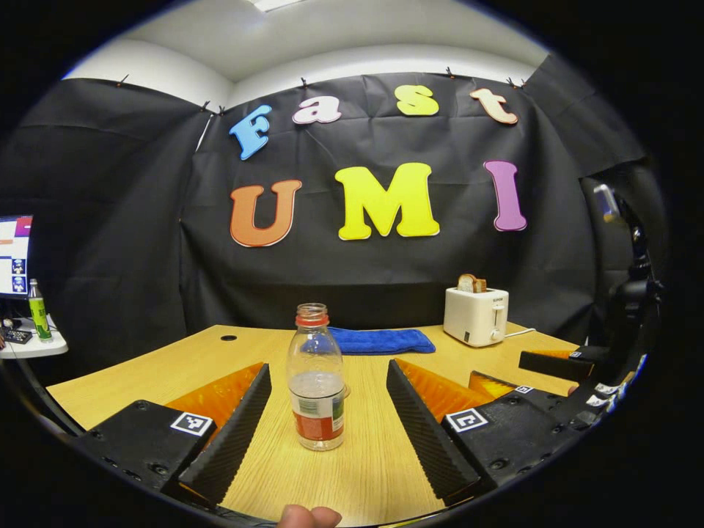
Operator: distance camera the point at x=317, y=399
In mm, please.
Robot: 177
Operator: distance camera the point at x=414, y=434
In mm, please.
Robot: 82
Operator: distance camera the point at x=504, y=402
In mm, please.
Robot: 67
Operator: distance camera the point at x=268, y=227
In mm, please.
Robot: 828
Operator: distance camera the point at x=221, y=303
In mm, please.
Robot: 837
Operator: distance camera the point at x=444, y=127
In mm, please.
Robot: 771
